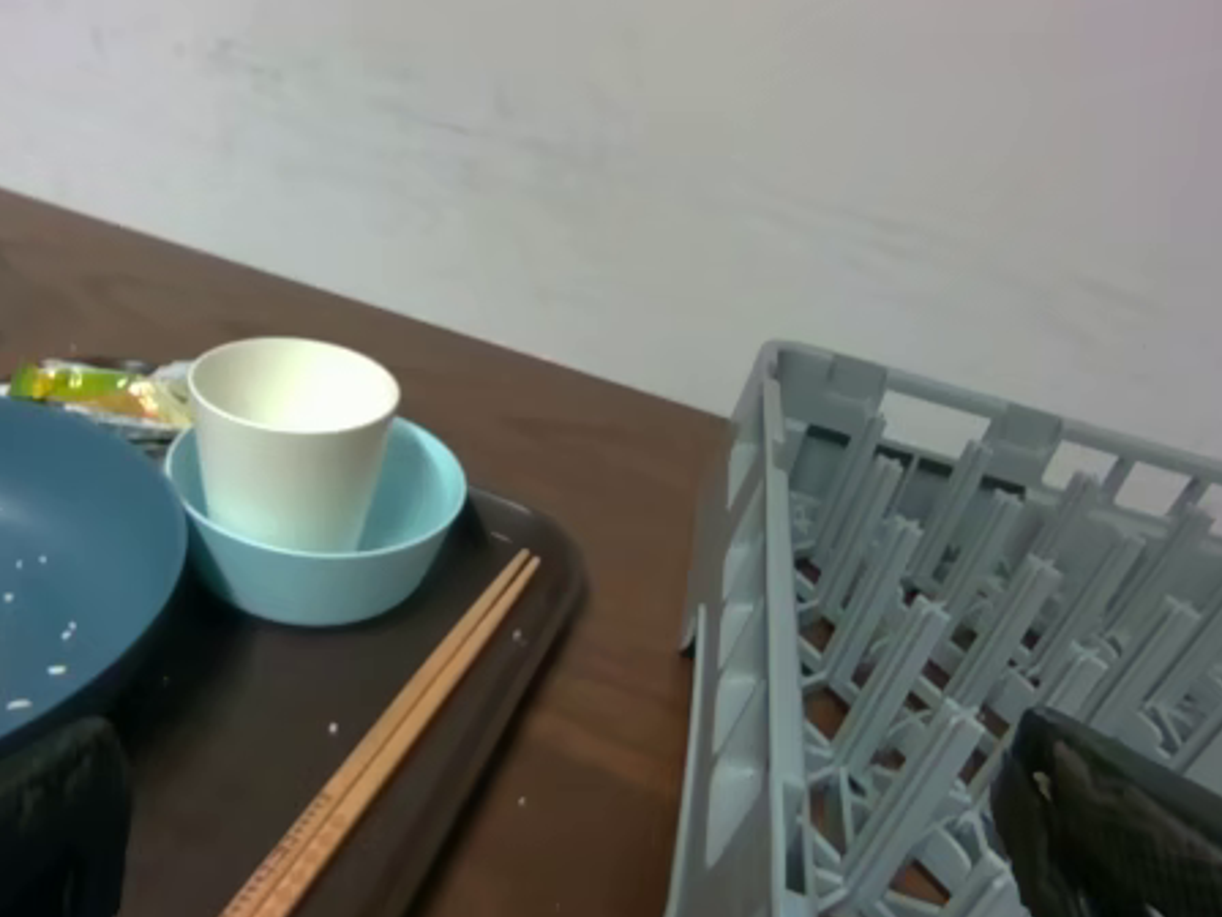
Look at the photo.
### Does the white cup measure wider than 13 centimetres across?
a) Yes
b) No
b

